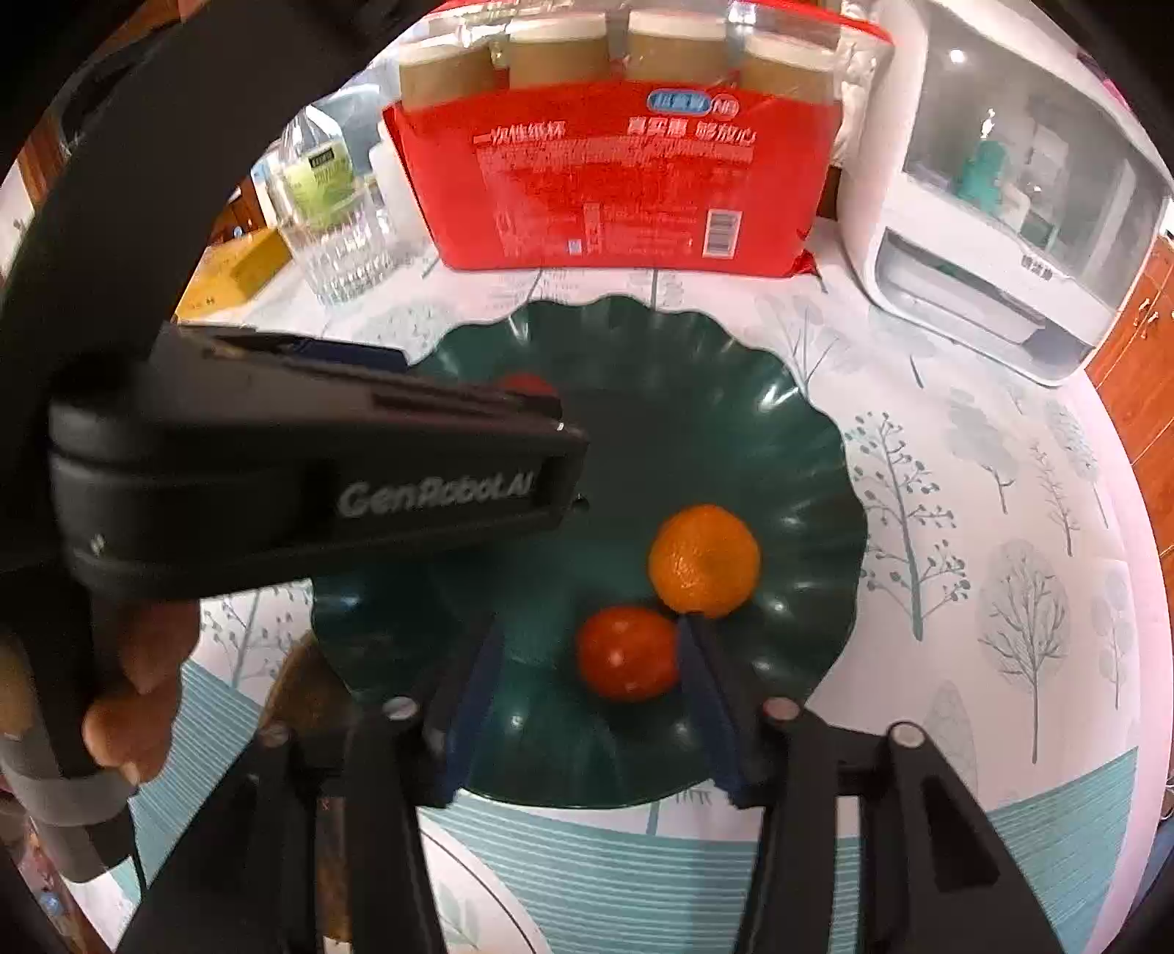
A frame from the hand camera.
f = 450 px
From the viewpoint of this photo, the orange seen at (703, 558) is 0.146 meters away.
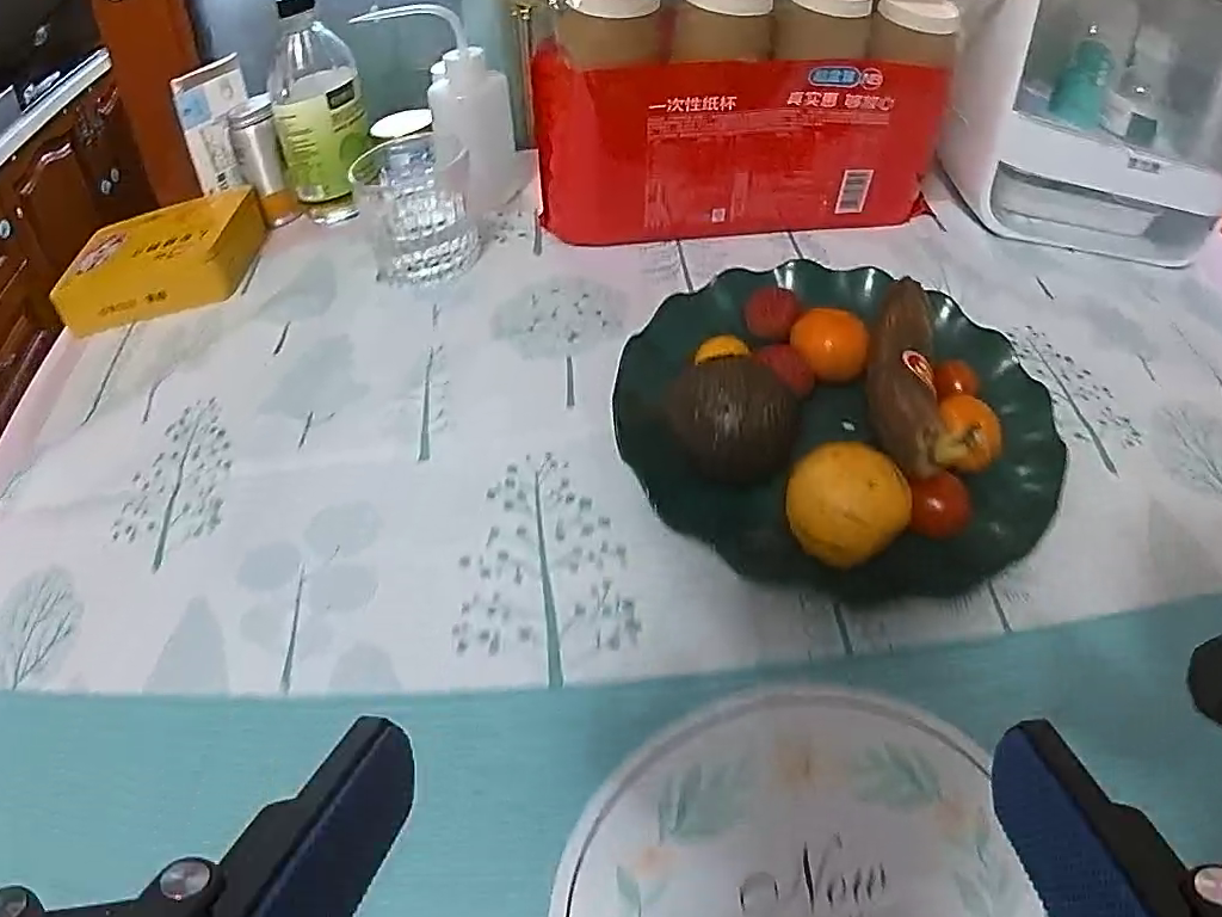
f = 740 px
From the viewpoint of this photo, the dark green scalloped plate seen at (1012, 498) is 0.348 meters away.
